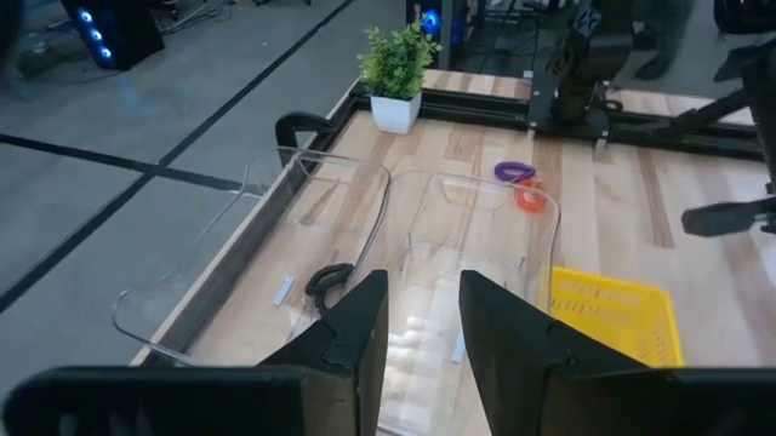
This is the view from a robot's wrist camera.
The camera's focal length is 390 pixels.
The black spring keychain sits on which side of the fingers, left or right? Left.
What distance along the pointing axis separates the jaws from the black spring keychain (millimetres)? Close to 301 mm.
